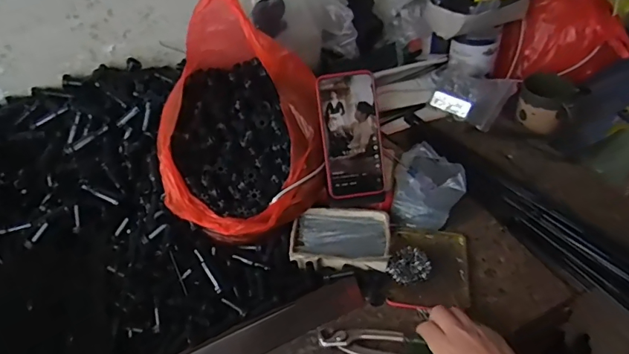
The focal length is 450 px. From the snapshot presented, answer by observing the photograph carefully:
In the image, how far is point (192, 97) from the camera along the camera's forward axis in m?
0.628

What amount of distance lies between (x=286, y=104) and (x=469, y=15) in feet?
1.307

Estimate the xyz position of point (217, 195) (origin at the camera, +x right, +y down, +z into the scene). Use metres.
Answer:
(-0.125, 0.024, 0.579)

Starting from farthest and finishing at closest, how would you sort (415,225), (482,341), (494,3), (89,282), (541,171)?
1. (494,3)
2. (541,171)
3. (415,225)
4. (89,282)
5. (482,341)

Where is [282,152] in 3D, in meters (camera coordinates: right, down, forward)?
(-0.042, -0.033, 0.599)

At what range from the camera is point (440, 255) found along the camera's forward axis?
60.3cm

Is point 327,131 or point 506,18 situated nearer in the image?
point 327,131

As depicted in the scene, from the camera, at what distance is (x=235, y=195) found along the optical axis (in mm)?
592

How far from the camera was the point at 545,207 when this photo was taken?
0.614 meters

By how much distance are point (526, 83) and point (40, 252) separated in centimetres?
79.2

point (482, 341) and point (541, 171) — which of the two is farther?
point (541, 171)

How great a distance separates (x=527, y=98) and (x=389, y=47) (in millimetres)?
266

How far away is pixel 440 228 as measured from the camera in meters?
0.617

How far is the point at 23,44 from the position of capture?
70.1 cm

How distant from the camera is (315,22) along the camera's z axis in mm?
782

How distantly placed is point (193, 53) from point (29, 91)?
0.337 meters

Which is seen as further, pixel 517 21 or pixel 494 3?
pixel 517 21

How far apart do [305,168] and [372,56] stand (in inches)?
13.95

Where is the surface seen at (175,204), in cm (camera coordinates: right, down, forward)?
(-17.4, 3.5, 56.3)

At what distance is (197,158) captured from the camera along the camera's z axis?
0.591 meters

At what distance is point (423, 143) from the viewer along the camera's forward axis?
0.672 m

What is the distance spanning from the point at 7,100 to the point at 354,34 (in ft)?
1.941

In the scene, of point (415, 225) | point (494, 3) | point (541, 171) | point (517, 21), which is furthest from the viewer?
point (517, 21)
